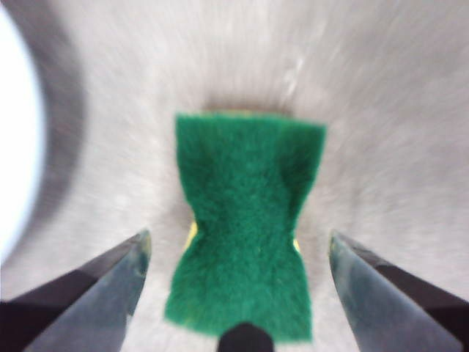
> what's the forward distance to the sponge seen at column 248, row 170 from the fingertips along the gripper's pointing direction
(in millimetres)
20mm
